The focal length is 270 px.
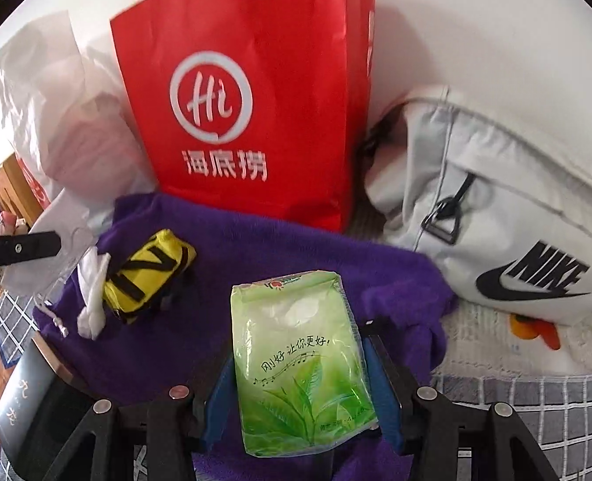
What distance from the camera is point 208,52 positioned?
169 mm

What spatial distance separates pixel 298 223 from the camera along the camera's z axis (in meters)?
0.262

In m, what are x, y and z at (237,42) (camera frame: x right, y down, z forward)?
(-0.044, -0.149, 0.159)

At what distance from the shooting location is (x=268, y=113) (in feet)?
0.642

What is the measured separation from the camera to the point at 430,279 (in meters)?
0.201

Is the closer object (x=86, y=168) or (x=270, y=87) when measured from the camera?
(x=270, y=87)

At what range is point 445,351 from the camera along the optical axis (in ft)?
0.558

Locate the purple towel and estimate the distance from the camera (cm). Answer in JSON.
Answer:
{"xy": [254, 253], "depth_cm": 26.6}

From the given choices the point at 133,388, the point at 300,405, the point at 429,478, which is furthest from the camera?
the point at 133,388

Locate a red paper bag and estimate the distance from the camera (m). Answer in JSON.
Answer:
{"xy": [245, 104], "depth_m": 0.195}

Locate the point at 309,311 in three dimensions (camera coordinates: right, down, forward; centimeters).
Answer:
(0.6, 2.9, 11.0)

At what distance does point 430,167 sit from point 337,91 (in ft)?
0.315

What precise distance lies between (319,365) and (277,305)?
3.1 centimetres

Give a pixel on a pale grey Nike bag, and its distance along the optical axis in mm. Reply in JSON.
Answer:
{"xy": [518, 218], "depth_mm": 160}

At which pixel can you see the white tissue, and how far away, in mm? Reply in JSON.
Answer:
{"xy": [93, 293], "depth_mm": 201}

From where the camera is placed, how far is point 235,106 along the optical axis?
7.79 inches

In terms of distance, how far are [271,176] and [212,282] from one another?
11.4 cm

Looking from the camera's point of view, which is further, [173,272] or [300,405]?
[173,272]

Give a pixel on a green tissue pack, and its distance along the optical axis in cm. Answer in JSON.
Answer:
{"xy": [302, 368], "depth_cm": 9.4}

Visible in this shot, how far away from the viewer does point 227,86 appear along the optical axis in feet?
0.614

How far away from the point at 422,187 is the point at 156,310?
10.39 inches

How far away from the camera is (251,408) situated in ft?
0.275
